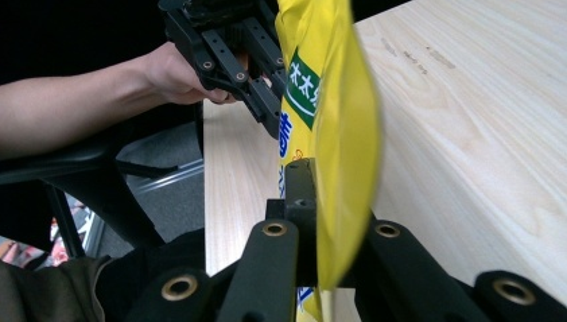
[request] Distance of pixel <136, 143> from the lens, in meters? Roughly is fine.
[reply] Roughly 1.56 m from the viewpoint.
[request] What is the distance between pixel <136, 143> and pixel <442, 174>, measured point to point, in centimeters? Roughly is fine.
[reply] Around 161 cm, point to point.
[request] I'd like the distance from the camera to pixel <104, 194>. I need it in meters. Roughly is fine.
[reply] About 0.46 m.
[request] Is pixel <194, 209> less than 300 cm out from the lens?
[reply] Yes.
